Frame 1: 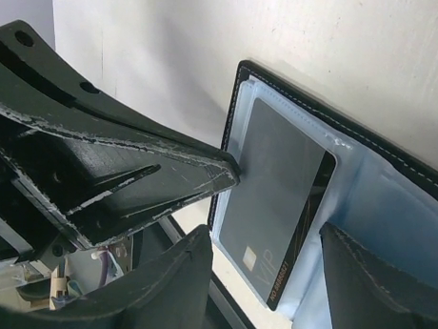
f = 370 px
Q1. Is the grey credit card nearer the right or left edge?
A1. right

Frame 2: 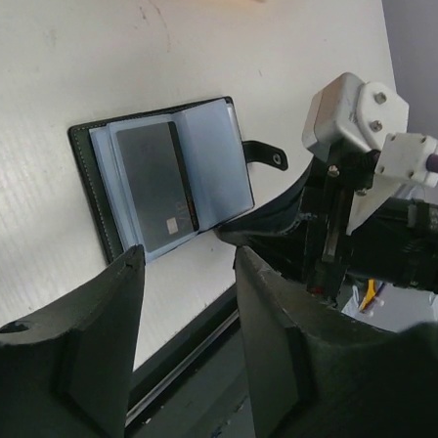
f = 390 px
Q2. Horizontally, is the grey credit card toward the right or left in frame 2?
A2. left

